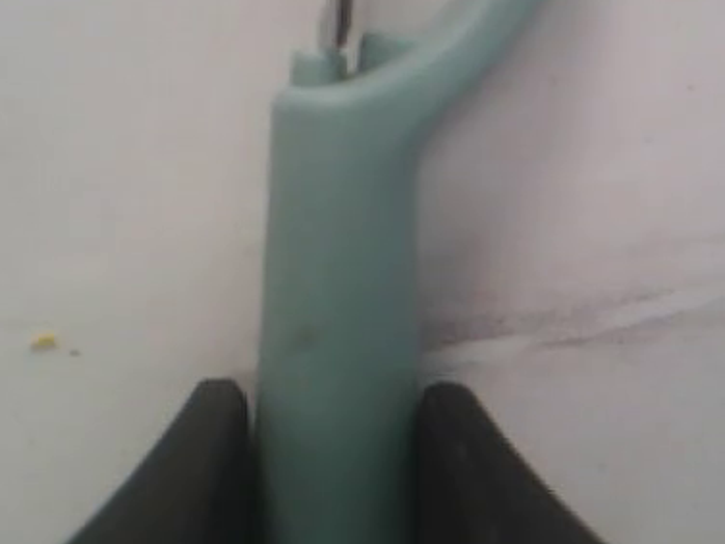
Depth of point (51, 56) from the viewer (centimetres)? 11.1 cm
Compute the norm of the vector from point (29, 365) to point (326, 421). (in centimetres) 4.0 cm
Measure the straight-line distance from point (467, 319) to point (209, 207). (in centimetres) 3.6 cm
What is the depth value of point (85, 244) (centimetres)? 11.7 cm
